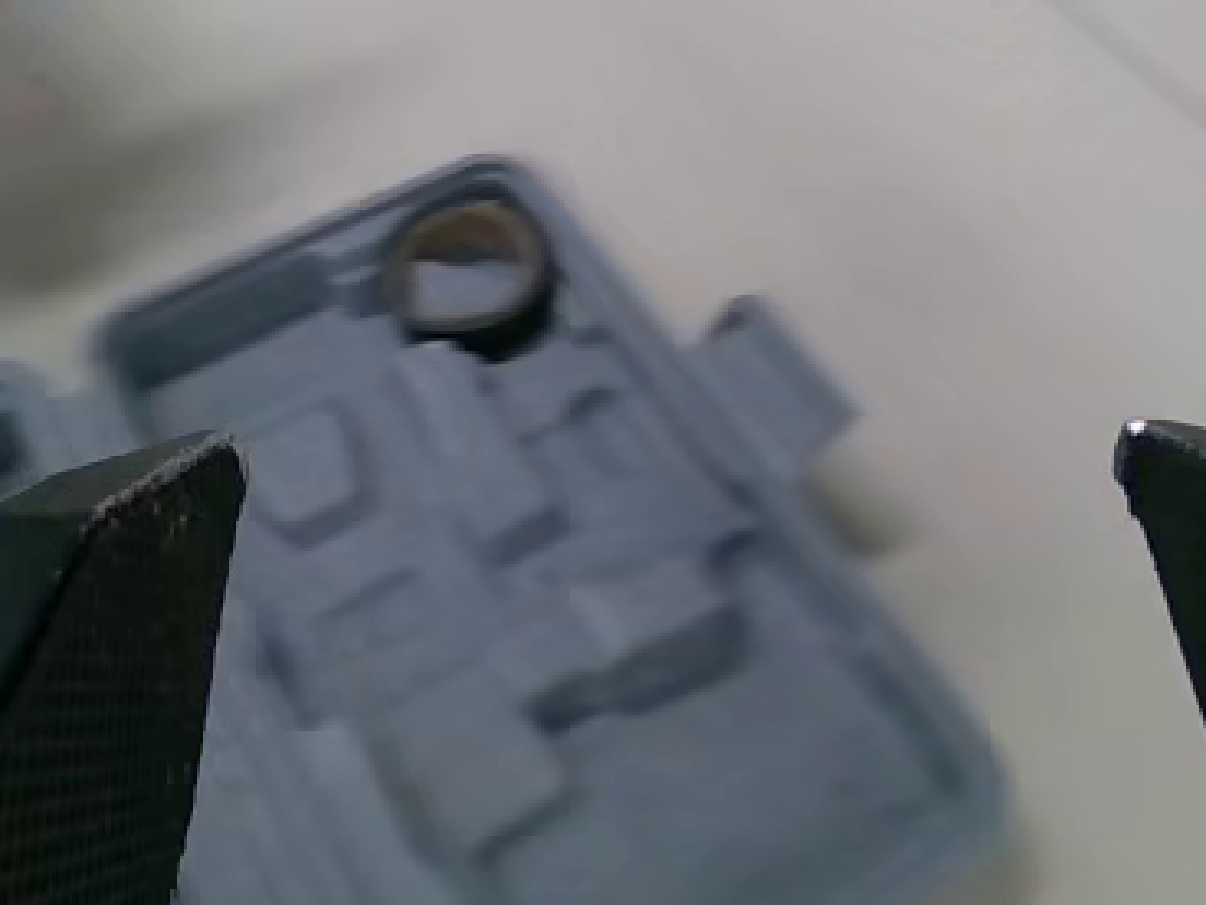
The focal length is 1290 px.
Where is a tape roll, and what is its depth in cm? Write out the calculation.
Pixel: (466, 263)
Opposite edges: (387, 307), (549, 253)
Size in pixels = sqrt((549 - 387)^2 + (307 - 253)^2) = 171 px
Actual size: about 4.2 cm
Depth = focal length * actual size / size in pixels = 1290 * 4.2 / 171 = 31.7 cm
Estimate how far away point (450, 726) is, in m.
0.255
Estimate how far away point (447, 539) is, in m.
0.279
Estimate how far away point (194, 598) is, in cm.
9.1
